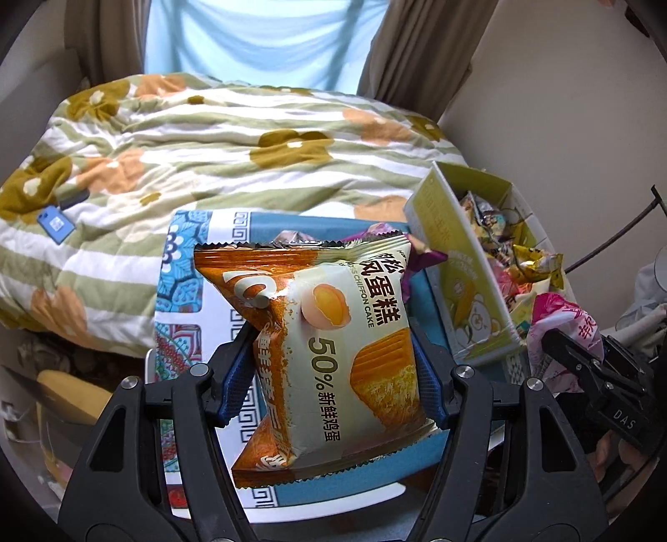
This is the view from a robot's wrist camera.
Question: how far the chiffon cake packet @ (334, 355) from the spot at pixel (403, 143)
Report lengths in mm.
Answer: Approximately 1013 mm.

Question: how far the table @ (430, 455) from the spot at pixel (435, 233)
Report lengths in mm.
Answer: Approximately 314 mm.

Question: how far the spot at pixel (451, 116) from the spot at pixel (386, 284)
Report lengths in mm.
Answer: Approximately 1540 mm.

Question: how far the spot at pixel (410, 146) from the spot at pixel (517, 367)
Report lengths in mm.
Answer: Approximately 875 mm.

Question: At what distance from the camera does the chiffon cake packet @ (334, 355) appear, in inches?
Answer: Looks like 3.2 in.

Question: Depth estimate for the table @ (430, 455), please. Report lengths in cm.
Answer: The table @ (430, 455) sits about 23.8 cm away.

